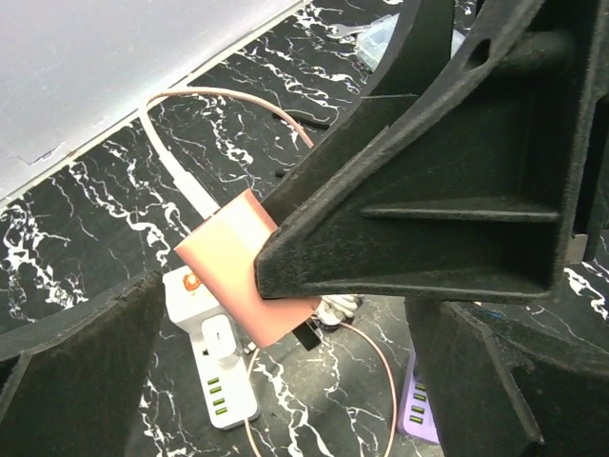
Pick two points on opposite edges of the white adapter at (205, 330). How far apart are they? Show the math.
Actual size ≈ 16.9 cm
Edge pixels: (180, 267), (242, 422)
Size in the image = √((242 - 180)² + (422 - 267)²) = 167 px
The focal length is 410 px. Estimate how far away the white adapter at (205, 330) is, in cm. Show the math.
Distance from the camera = focal length · actual size / size in the image = 410 · 16.9 / 167 = 41.5 cm
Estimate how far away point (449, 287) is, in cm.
11.2
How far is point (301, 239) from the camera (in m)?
0.112
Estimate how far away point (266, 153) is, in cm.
60.7
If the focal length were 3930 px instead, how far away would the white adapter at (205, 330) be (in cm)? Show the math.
Distance from the camera = focal length · actual size / size in the image = 3930 · 16.9 / 167 = 397.7 cm
